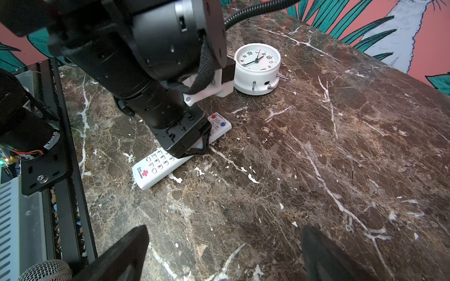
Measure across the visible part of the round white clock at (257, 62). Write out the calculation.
True size ≈ 12.2 cm
Edges: (257, 43), (257, 95)
Apparent size = 95 - 43 = 52 px
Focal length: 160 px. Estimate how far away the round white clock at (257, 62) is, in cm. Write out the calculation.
Distance from the camera = focal length * true size / apparent size = 160 * 12.2 / 52 = 37.5 cm
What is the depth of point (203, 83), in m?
0.12
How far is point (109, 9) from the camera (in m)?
0.10
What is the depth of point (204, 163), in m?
0.28
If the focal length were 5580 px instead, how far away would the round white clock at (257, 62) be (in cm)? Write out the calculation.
Distance from the camera = focal length * true size / apparent size = 5580 * 12.2 / 52 = 1309.2 cm
